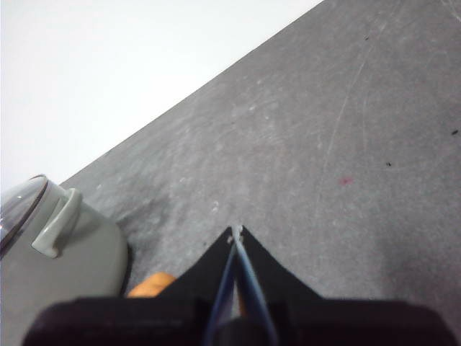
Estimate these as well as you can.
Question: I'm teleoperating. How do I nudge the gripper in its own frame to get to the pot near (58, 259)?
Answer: left by 6.6 in, down by 4.5 in, forward by 5.6 in

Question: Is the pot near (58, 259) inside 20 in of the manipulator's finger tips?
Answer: yes

